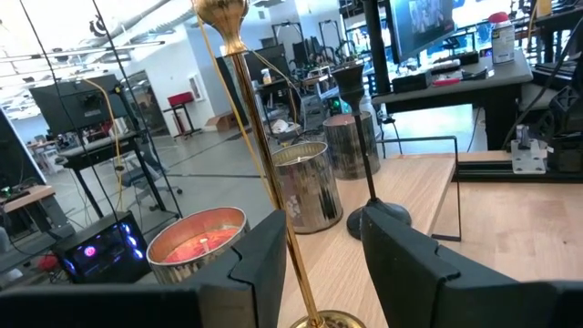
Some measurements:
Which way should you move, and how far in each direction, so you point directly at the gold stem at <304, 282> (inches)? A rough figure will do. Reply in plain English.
Slide 0 inches left and 3 inches down.
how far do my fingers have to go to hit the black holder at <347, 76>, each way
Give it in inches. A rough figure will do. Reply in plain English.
2 inches right, 2 inches up and 7 inches forward from the fingertips.
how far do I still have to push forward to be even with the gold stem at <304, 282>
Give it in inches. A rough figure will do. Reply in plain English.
Close to 2 inches.
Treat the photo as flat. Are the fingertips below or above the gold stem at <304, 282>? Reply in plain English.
The fingertips appear above the gold stem at <304, 282> in the photo.
